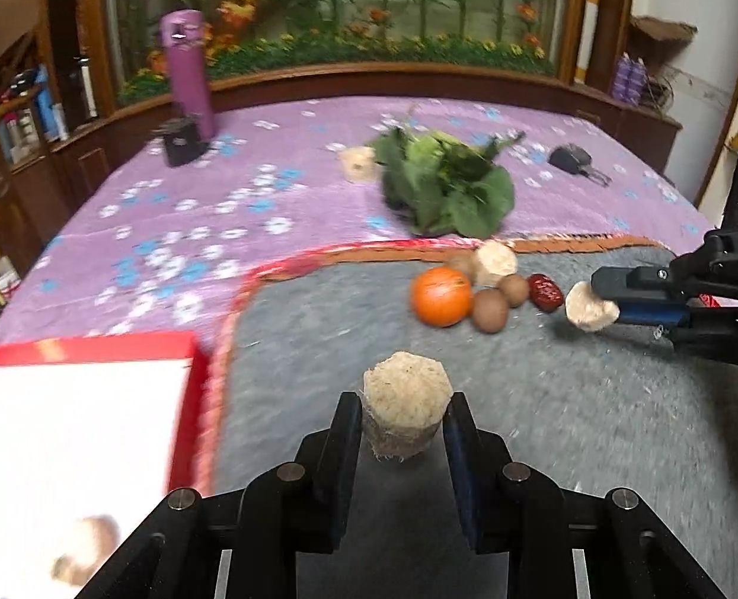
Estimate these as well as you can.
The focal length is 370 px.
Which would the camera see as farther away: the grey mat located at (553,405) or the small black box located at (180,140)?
small black box
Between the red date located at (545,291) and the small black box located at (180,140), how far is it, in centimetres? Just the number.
48.3
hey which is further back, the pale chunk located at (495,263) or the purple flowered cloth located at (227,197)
purple flowered cloth
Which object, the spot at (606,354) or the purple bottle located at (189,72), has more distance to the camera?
purple bottle located at (189,72)
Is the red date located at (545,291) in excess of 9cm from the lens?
Yes.
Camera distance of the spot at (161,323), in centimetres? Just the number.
23.3
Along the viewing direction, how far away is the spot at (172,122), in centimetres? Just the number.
42.1
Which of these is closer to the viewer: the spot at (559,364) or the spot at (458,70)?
spot at (559,364)
